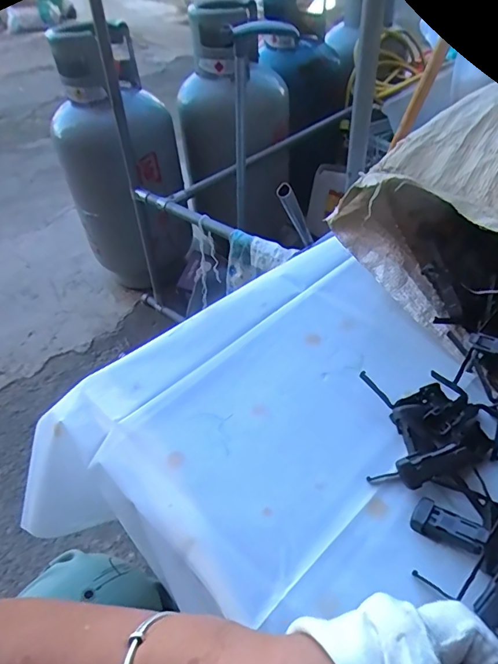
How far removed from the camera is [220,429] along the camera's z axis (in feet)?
1.21

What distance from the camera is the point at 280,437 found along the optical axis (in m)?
0.36

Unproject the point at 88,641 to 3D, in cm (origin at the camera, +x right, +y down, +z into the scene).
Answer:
(-8.5, 16.3, 23.9)

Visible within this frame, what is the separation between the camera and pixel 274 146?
1211 millimetres

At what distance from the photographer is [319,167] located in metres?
1.38

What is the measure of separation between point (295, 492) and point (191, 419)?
0.338 ft

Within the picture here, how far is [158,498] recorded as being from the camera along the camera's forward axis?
1.080 feet

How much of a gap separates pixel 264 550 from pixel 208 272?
0.83 metres

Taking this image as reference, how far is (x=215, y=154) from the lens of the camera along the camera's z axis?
1.30 metres

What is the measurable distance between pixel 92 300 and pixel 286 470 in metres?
1.09

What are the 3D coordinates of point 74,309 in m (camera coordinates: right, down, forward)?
(-0.497, -0.065, 1.296)

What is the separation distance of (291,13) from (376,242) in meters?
1.15

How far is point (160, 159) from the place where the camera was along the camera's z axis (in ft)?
3.66

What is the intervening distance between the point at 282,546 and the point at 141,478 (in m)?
0.12

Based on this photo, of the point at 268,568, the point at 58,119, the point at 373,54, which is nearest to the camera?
the point at 268,568

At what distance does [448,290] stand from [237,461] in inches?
9.48

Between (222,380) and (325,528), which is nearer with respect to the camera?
(325,528)

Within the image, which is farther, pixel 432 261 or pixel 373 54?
pixel 373 54

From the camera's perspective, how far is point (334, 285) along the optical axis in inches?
19.08

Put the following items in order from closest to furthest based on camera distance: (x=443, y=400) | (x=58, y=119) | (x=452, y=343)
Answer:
(x=443, y=400) < (x=452, y=343) < (x=58, y=119)

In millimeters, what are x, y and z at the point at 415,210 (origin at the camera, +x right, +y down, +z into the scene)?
(178, -130, 487)

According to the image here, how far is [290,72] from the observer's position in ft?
4.46
